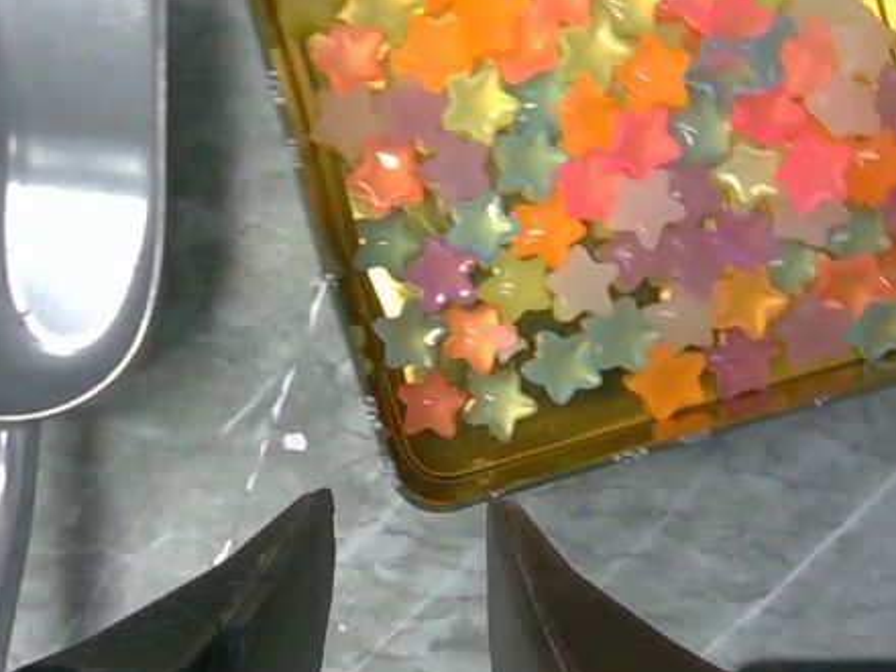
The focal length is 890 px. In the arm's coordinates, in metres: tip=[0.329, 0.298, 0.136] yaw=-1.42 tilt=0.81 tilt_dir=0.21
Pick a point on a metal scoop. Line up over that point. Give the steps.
Metal scoop: at (19, 198)
Going straight down, the gripper lands at: (447, 442)
Error right in the picture ≈ -0.132 m
Error up in the picture ≈ 0.074 m
Picture right, in the arm's axes = (cos(yaw), sin(yaw)) = (cos(-1.42), sin(-1.42)) = (0.150, -0.989)
Picture up, in the arm's axes = (-sin(yaw), cos(yaw)) = (0.989, 0.150)
Move = error right × picture right + error up × picture up = -0.132 × (0.150, -0.989) + 0.074 × (0.989, 0.150) = (0.053, 0.142) m
Target = tip + move = (0.329, 0.298) + (0.053, 0.142) = (0.382, 0.440) m
Distance to move = √(0.053² + 0.142²) = 0.152 m
Lined up already (within 0.02 m)? 0.152 ≥ 0.02, so no
